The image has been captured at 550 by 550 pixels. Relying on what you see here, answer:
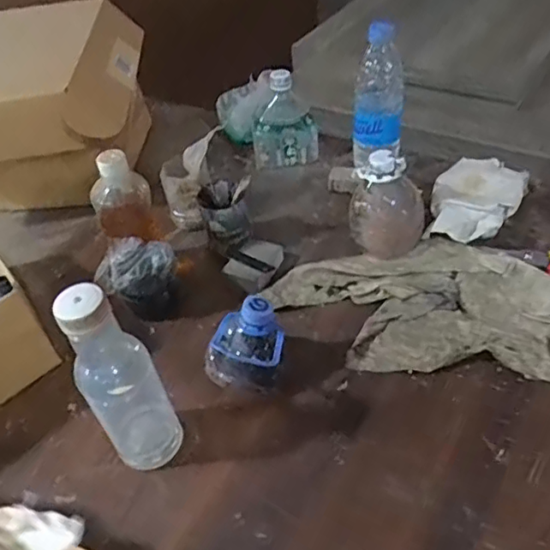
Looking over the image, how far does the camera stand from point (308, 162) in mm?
905

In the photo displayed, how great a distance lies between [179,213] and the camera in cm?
81.4

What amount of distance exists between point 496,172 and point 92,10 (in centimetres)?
60.8

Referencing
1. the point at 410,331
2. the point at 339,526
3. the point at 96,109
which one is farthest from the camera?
the point at 96,109

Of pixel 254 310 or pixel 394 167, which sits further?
pixel 394 167

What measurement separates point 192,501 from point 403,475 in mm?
195

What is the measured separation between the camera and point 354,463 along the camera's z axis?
0.54m

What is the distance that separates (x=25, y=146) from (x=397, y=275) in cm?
52.3

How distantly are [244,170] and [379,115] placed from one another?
241 millimetres

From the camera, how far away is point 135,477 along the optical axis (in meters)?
0.56

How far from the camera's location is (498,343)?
60.5 centimetres

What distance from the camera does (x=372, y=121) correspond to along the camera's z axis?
0.79 meters

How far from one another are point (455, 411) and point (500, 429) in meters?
0.04

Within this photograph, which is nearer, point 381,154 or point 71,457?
point 71,457

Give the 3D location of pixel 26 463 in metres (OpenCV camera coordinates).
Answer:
(-0.250, 0.190, 0.583)

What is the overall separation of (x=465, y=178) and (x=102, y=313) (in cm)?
48.4

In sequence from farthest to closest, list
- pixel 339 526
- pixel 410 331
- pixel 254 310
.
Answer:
pixel 410 331 → pixel 254 310 → pixel 339 526

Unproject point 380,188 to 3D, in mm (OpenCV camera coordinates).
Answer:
(122, -100, 669)

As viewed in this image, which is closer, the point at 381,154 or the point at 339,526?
the point at 339,526

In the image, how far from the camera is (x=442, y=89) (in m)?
1.11

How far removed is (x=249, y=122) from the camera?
91.5cm

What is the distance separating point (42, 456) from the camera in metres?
0.59

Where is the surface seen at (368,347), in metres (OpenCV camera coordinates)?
(0.103, 0.080, 0.637)
